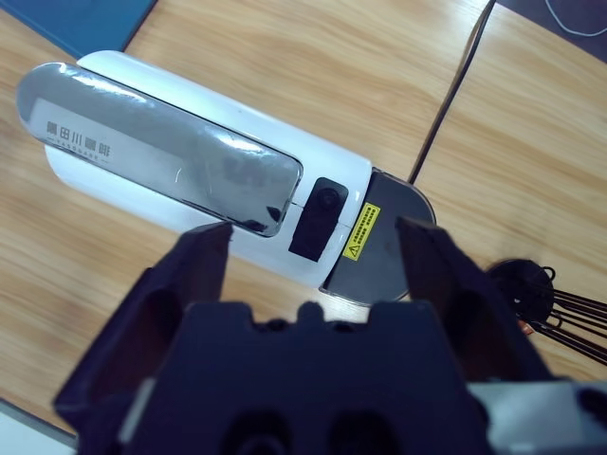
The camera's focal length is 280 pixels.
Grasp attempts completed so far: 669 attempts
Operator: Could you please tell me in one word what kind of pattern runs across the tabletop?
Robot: Woodgrain
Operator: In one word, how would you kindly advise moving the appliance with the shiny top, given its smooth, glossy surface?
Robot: Carefully
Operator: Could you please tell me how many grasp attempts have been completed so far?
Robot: 669 attempts
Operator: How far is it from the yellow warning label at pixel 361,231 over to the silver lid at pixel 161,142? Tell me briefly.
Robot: They're about 14.5 cm apart.
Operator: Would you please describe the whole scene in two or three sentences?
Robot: A white appliance with a shiny silver top and a dark end section lies in view on a light wooden surface, with a black cable nearby. A black object with thin dark rods is at the right, and a blue flat item is at the upper left. The dark, blurry gripper fills the bottom of the view.
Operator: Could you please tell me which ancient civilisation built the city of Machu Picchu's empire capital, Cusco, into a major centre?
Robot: The Inca made Cusco the capital of their empire.
